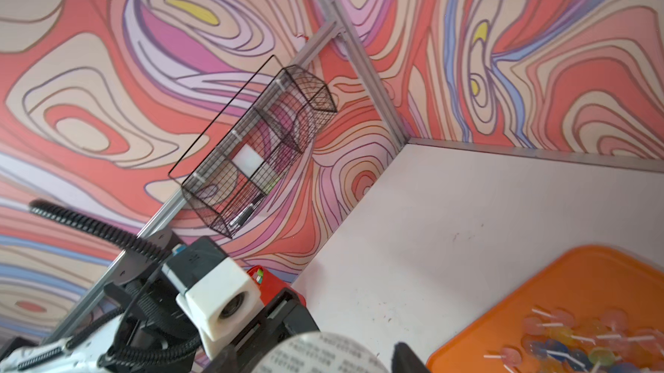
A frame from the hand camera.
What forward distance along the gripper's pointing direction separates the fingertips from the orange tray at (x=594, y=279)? Estimated 8.2 inches.
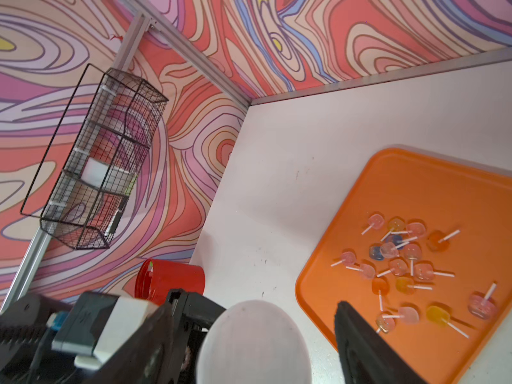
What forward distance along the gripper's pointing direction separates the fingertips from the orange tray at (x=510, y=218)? Estimated 6.3 inches.
